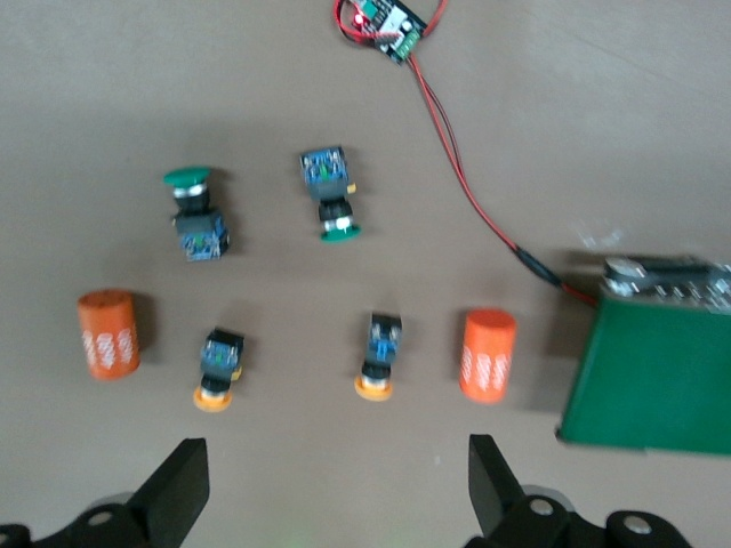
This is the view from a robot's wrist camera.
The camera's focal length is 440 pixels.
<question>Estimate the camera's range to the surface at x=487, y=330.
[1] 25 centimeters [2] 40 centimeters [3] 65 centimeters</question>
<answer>2</answer>
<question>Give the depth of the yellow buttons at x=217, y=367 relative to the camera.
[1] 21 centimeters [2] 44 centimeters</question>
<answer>2</answer>
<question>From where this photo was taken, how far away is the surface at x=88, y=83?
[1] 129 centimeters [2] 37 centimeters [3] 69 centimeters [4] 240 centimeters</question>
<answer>2</answer>
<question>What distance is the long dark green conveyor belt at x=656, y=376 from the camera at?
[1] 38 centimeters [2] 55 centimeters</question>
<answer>1</answer>
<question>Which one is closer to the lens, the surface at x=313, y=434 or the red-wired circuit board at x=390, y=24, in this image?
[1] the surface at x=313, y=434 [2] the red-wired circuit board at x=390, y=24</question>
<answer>2</answer>
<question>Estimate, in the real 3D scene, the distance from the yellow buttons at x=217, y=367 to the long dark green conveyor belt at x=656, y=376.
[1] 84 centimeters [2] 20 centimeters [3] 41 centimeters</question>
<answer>3</answer>
